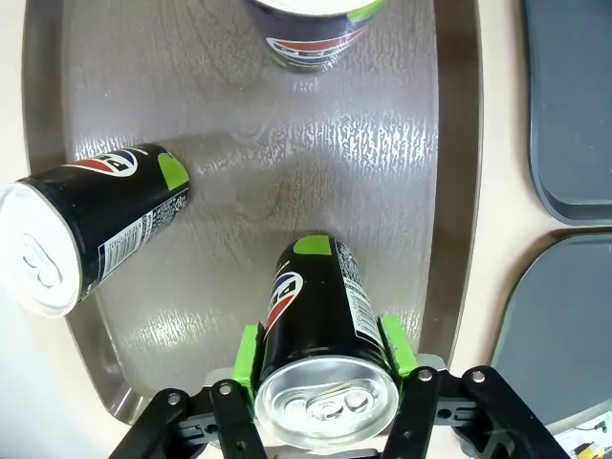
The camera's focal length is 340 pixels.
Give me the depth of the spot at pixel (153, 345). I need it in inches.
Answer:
Relative to the camera, the spot at pixel (153, 345) sits at a depth of 9.8 in.
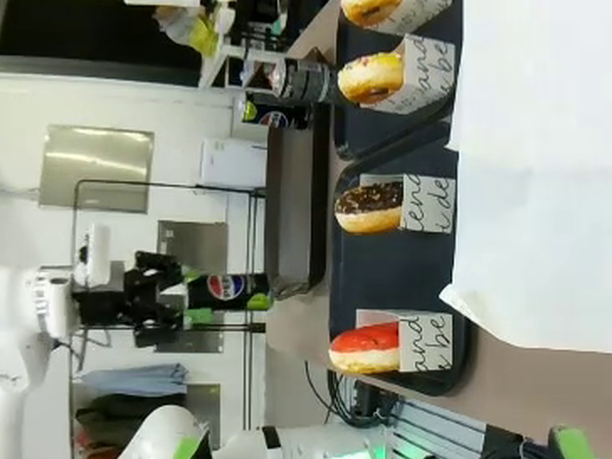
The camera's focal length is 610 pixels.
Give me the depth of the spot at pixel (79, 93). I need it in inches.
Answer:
Relative to the camera, the spot at pixel (79, 93) sits at a depth of 163.9 in.
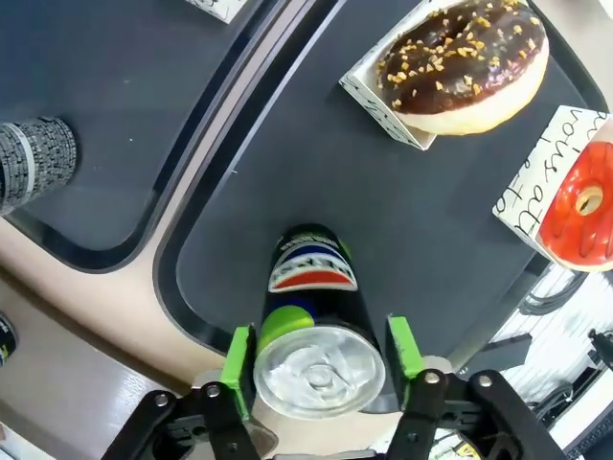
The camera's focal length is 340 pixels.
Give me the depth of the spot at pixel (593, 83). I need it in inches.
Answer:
Relative to the camera, the spot at pixel (593, 83) sits at a depth of 7.3 in.
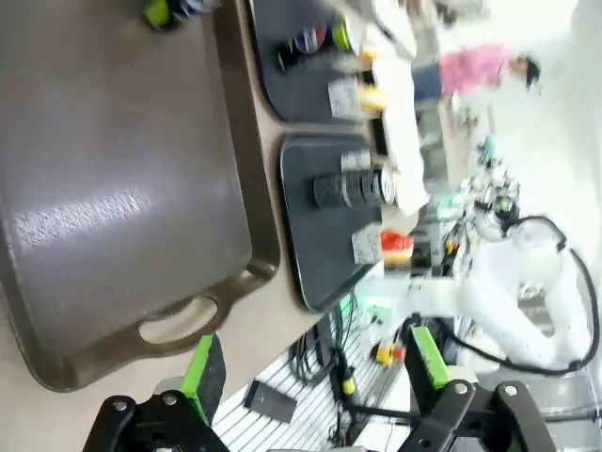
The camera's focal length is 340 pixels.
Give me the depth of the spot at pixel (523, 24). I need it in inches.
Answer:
Relative to the camera, the spot at pixel (523, 24) sits at a depth of 120.7 in.
